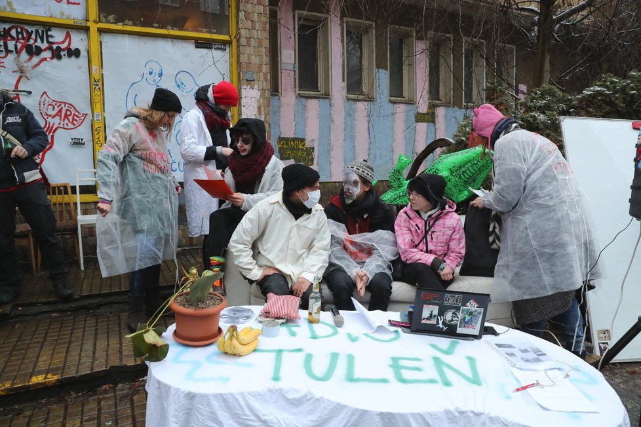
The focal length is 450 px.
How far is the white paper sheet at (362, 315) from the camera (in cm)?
238.9
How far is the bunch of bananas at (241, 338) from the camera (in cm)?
195.6
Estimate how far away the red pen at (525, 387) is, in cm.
177.5
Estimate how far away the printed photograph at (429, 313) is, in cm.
223.6
